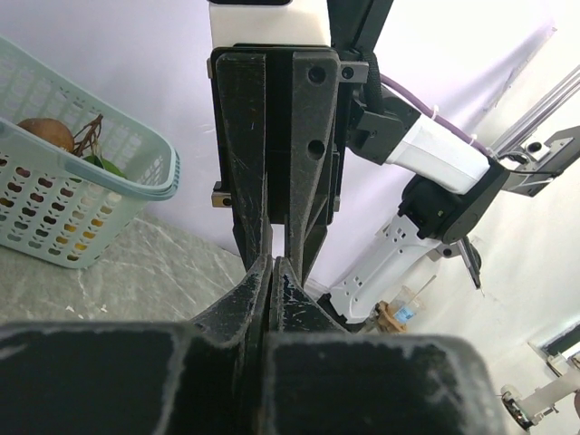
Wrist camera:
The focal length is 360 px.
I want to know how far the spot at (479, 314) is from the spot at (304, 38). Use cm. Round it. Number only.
188
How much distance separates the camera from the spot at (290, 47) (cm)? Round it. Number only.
16
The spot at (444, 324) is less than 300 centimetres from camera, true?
Yes.
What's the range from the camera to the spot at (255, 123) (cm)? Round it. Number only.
16
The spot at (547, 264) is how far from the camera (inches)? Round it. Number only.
64
